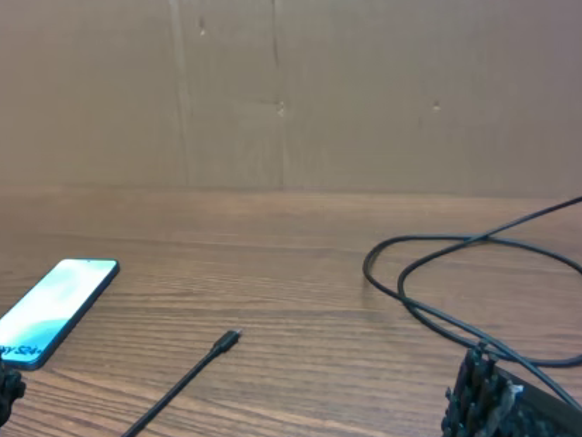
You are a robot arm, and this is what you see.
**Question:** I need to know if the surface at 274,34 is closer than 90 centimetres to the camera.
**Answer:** yes

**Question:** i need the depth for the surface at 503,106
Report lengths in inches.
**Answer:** 22.0

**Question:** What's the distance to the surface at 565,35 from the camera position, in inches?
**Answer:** 20.4

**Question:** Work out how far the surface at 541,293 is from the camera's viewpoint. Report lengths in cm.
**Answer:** 42.1

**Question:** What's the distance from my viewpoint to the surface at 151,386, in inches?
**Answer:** 13.2

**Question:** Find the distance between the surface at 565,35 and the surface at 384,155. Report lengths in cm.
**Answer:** 22.5

